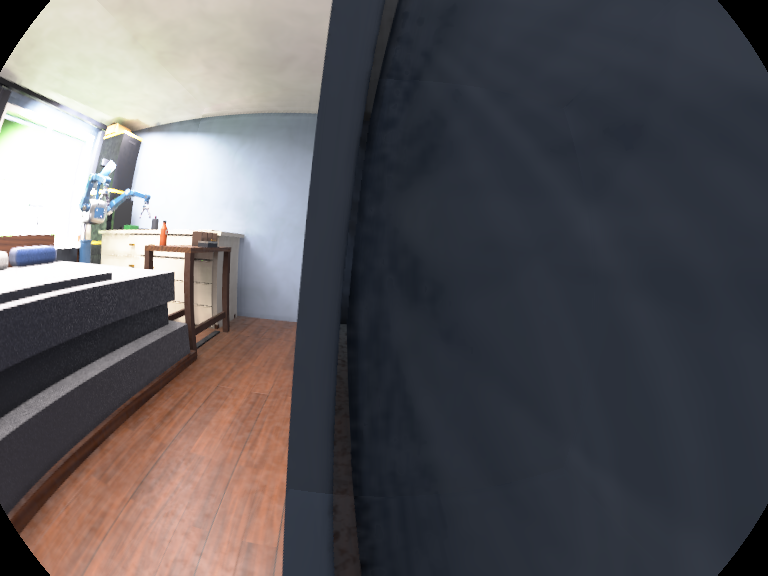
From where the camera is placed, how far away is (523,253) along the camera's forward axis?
108 millimetres

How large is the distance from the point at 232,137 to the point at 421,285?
3.599 metres

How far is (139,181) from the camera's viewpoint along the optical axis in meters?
2.437

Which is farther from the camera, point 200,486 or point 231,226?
point 231,226

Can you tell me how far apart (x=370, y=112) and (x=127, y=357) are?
3.244 m

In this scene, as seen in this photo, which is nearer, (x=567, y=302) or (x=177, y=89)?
(x=567, y=302)

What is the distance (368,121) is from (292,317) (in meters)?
2.625

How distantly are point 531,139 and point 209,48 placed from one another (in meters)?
2.750

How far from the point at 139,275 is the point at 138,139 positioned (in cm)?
305.1

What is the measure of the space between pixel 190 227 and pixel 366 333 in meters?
3.221

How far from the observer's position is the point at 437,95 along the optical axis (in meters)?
0.240

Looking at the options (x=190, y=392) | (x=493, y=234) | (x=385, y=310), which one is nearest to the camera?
(x=493, y=234)

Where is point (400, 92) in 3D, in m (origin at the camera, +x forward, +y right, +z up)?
(0.519, 0.040, 0.471)

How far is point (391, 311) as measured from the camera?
16.14 inches

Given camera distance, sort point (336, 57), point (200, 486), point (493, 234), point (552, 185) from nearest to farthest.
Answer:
point (336, 57) → point (552, 185) → point (493, 234) → point (200, 486)

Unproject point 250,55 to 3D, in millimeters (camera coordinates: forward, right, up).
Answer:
(1474, -1167, 2033)

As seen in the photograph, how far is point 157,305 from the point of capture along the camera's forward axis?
1261 mm

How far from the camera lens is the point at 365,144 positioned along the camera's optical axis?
2.948 m

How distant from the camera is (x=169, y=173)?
2522 mm

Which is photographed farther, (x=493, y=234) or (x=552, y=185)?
(x=493, y=234)

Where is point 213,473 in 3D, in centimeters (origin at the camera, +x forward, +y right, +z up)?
(73.2, -69.1, -75.2)

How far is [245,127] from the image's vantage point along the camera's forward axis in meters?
2.613

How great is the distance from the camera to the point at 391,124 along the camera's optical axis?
630mm
